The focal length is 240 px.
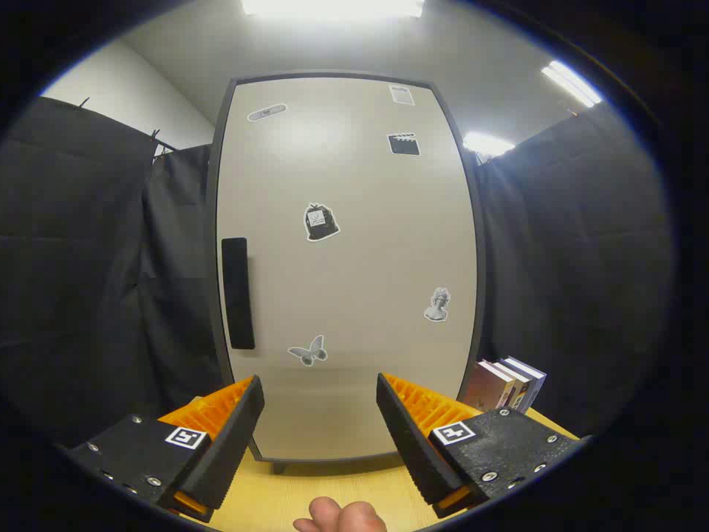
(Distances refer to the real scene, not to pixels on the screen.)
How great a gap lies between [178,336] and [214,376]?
0.874 ft

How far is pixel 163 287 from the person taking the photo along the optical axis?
832mm

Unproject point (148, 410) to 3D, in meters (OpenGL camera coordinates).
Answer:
(-0.936, -0.782, -0.605)

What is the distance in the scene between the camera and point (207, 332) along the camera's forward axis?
2.823 feet

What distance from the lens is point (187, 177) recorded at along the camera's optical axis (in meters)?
0.978

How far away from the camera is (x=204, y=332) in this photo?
2.814ft

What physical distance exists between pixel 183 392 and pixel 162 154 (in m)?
1.547

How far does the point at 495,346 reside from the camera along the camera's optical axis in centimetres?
86.7

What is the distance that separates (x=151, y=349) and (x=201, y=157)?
117.6 centimetres

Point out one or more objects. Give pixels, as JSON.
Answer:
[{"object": "pale wooden table", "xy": [286, 495]}, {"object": "cabinet", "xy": [345, 266]}]

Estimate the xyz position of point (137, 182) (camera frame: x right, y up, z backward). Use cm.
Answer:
(-116.1, 56.4, -85.0)

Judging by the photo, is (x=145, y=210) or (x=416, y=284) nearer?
(x=416, y=284)

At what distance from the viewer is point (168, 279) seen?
844mm

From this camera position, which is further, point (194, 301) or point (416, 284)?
point (194, 301)

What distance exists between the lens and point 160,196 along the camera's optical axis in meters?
0.915

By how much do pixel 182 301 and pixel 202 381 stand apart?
43.7cm

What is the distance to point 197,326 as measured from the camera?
33.55 inches
